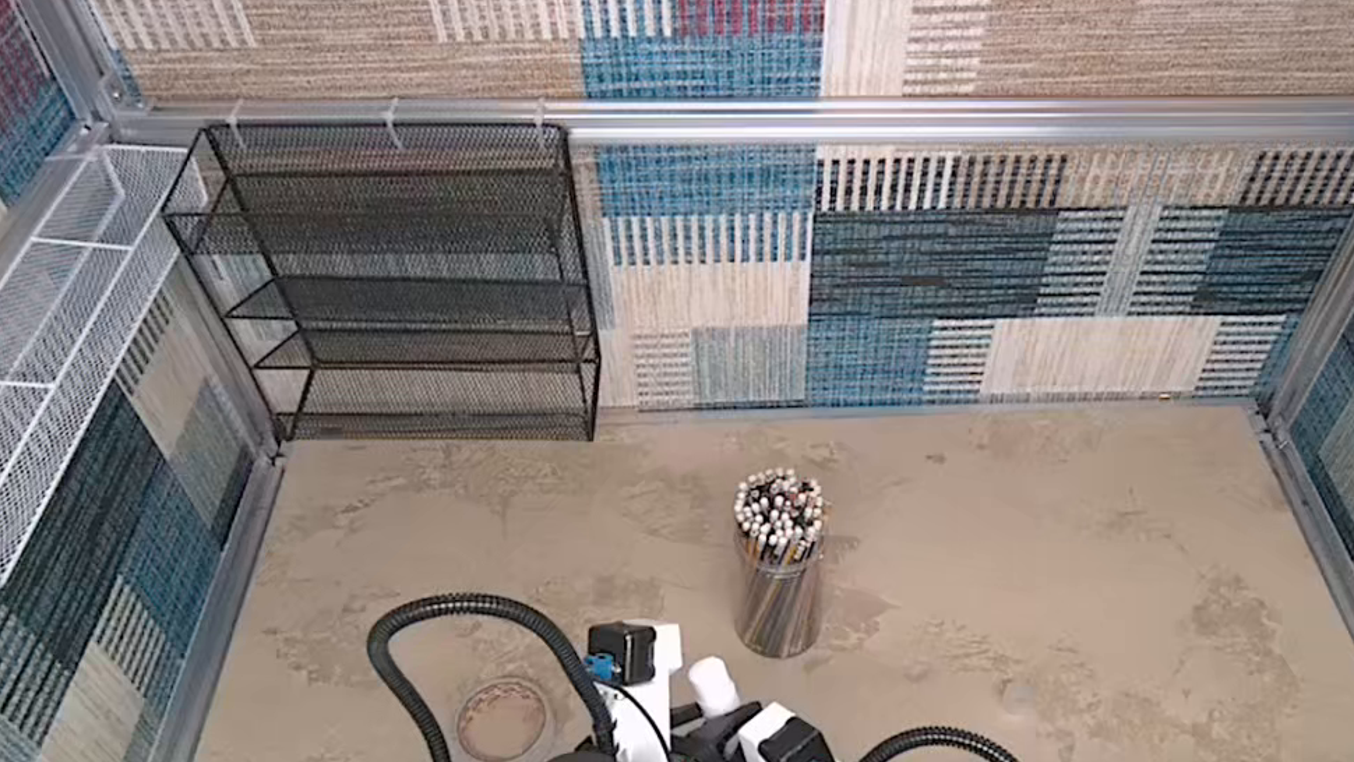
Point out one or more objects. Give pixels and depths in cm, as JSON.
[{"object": "metal cup of pencils", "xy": [778, 512], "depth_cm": 89.2}, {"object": "black wire shelf rack", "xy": [376, 282], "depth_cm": 111.5}]
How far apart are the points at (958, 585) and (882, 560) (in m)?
0.08
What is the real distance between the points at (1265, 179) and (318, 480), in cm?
104.0
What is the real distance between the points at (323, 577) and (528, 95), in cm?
52.4
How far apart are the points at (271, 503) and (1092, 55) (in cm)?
94.4
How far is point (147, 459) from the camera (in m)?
1.03
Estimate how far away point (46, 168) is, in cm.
88.2
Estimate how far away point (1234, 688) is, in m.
1.00
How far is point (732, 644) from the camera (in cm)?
103.6
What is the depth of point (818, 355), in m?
1.21
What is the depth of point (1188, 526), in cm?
112.1
